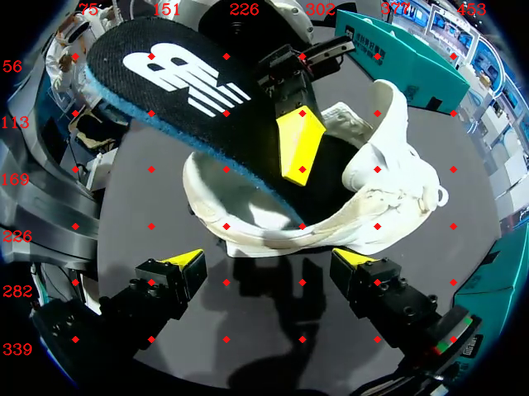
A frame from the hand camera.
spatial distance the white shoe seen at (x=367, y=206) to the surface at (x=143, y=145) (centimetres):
36.4
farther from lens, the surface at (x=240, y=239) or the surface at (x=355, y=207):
surface at (x=240, y=239)
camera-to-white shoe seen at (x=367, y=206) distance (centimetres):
9.1
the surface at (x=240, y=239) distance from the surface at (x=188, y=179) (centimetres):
5.1
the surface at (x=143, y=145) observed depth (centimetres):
27.1
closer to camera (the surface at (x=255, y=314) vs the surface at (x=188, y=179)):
surface at (x=188, y=179)
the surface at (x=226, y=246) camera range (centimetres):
19.2
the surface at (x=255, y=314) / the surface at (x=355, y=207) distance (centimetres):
15.8
